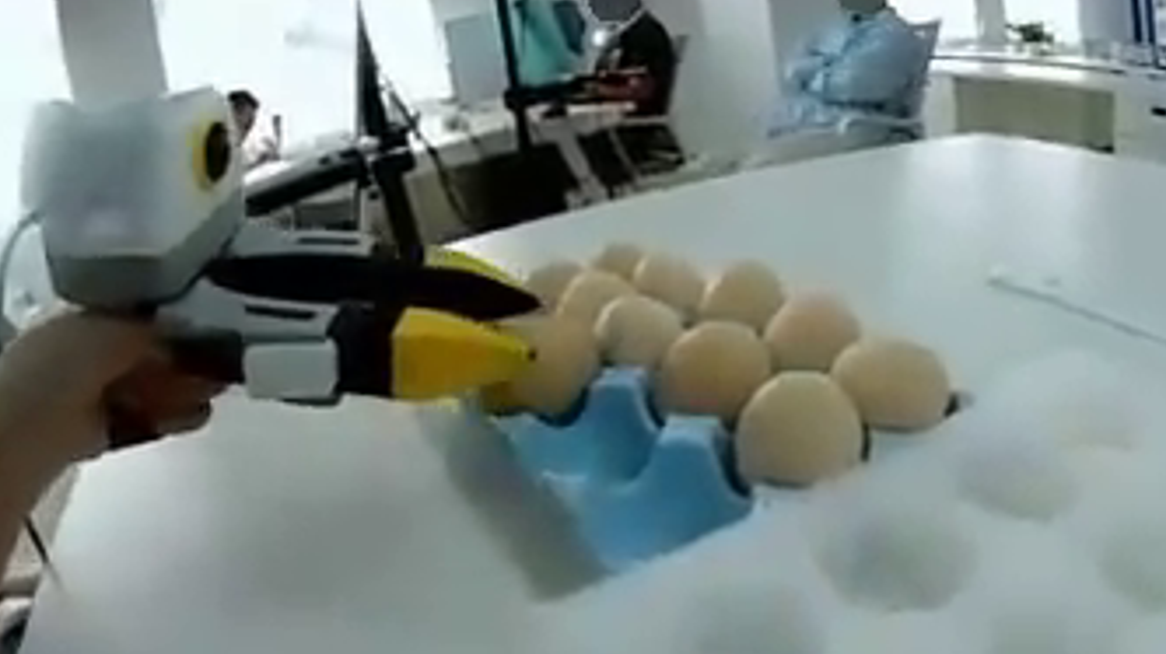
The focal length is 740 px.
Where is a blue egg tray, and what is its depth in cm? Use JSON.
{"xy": [649, 484], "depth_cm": 23.8}
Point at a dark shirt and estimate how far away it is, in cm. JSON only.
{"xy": [642, 50], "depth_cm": 243.6}
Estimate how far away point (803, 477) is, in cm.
21.6
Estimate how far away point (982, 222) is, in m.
0.557
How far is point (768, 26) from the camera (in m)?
3.792
